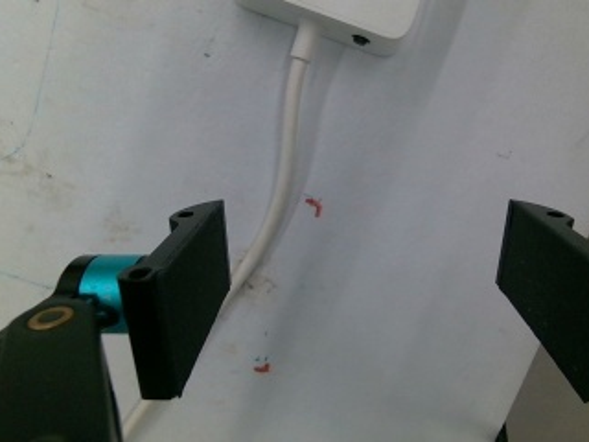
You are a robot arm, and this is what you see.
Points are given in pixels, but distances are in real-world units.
Q: distance between point x=243, y=162 and point x=317, y=236? Roughly is fine. Answer in a sentence. My estimate is 0.05 m.
distance camera point x=249, y=181
Roughly is fine. Tell me briefly. 0.21 m or so.
Say the depth of point x=488, y=76. Roughly is fine. Answer in a sentence. Its depth is about 0.19 m.
Give me the range from the camera to point x=317, y=236. Roughly is fine. Tell me briefly. Around 0.22 m.
Along the viewing direction, how far away is point x=113, y=144? Roughly is fine. Answer in a sentence. The camera is 0.22 m from point x=113, y=144.
